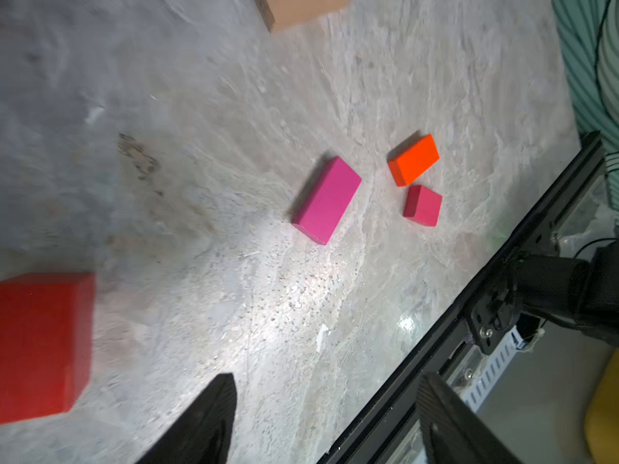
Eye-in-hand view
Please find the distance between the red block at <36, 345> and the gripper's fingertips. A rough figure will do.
roughly 13 cm
